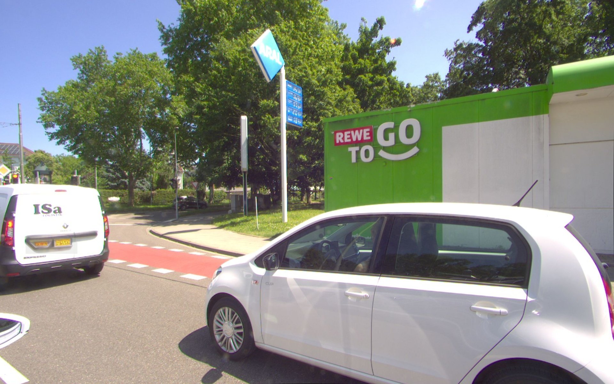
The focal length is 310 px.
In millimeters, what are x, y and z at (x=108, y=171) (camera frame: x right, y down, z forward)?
(-36936, -4647, 58236)

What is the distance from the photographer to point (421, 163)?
8.65 meters

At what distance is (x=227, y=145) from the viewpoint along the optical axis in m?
25.6

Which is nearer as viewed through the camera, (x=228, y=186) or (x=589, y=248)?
(x=589, y=248)

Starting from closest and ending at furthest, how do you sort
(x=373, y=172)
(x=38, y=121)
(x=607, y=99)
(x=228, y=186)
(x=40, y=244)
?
(x=40, y=244)
(x=607, y=99)
(x=373, y=172)
(x=228, y=186)
(x=38, y=121)

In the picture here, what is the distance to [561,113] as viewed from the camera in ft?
23.7

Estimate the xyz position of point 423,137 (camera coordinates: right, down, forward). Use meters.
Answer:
(3.19, -1.60, 8.61)

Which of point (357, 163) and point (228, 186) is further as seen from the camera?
point (228, 186)

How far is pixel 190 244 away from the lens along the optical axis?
1053cm

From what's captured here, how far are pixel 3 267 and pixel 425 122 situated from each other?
9367 mm

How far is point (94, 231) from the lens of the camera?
6077mm

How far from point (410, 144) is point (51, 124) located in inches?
1602

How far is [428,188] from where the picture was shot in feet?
28.1

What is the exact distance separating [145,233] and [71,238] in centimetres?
940

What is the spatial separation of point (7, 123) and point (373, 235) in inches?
1628

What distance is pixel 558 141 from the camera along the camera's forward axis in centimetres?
723

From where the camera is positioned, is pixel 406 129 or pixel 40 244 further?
pixel 406 129

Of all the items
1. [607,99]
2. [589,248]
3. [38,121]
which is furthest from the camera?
[38,121]

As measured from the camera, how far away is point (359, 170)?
965 cm

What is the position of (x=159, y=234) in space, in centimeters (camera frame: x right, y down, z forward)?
(-641, 153, 1359)

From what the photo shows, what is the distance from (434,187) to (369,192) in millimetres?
1874

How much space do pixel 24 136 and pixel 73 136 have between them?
4928 mm

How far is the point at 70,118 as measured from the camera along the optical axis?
116 ft
